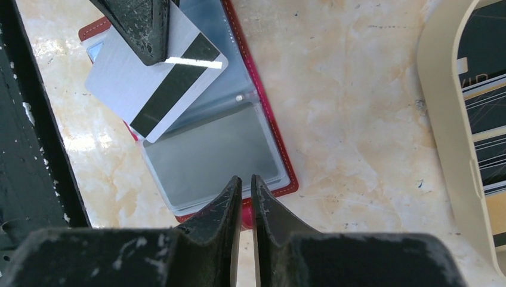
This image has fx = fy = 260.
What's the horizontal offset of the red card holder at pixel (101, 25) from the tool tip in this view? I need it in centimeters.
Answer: left 9.7 centimeters
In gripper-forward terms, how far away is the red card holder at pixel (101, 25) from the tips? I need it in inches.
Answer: 3.6 inches
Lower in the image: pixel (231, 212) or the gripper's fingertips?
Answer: pixel (231, 212)
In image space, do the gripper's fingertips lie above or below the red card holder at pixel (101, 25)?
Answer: below
